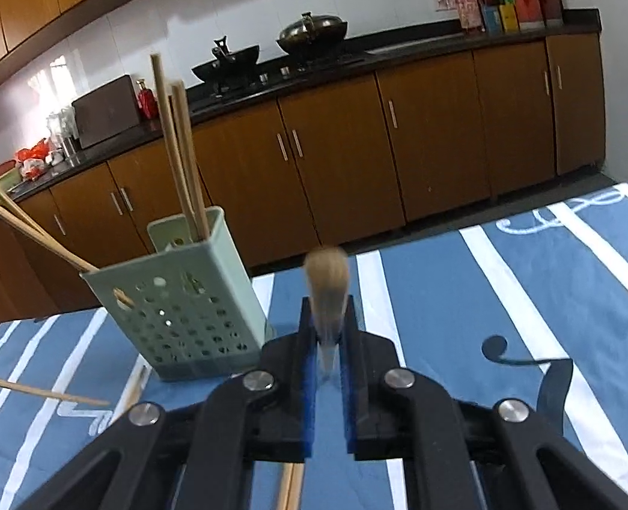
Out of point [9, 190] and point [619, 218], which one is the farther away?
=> point [9, 190]
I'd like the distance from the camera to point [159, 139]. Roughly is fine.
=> 1.3 m
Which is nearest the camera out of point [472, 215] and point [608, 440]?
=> point [608, 440]
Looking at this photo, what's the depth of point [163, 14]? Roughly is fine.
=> 1.5 m
